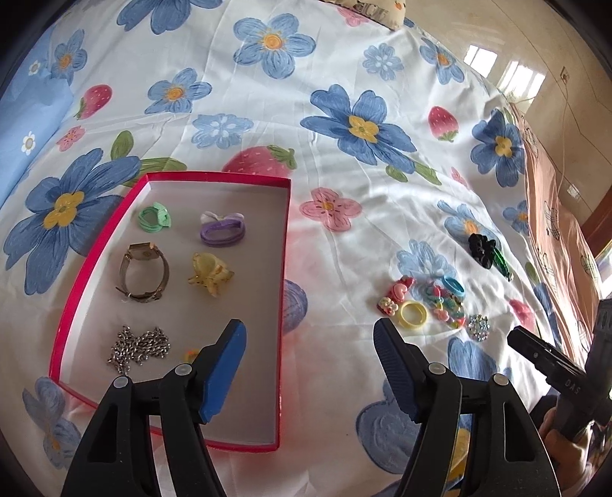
- At which pixel can you see the watch, and how far away, in cm?
- (143, 272), 19.9 cm
- What's the z-distance of the spot at pixel (344, 338) from the camera (cm)?
- 20.2 cm
- Can you measure the spot at pixel (186, 345) to the spot at pixel (322, 314) (cm)?
- 12.5 cm
